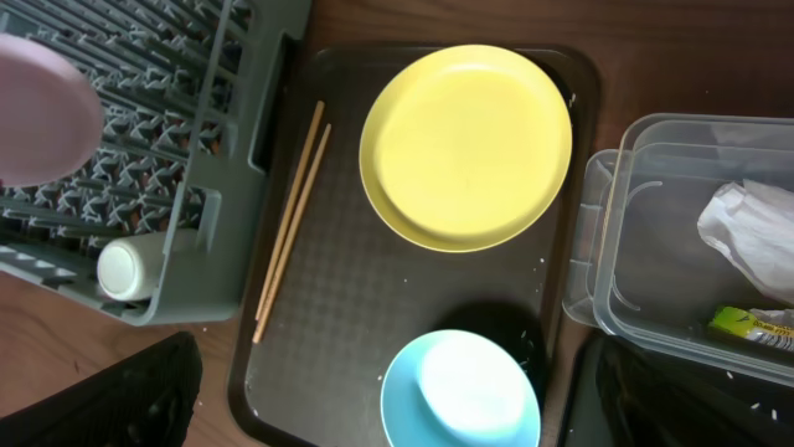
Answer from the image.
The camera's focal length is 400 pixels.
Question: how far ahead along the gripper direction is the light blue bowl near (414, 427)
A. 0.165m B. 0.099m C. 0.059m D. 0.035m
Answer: A. 0.165m

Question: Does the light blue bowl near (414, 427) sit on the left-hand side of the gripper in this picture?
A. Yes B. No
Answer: B. No

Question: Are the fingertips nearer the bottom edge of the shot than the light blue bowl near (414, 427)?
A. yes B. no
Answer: B. no

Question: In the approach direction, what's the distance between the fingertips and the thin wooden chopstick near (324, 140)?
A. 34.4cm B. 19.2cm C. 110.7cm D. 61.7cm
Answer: A. 34.4cm

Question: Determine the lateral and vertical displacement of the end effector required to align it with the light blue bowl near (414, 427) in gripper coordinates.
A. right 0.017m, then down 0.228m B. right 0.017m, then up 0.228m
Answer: A. right 0.017m, then down 0.228m

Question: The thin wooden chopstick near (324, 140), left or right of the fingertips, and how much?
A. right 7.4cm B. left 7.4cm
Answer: B. left 7.4cm

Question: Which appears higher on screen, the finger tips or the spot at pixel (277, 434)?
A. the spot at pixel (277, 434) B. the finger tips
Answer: B. the finger tips

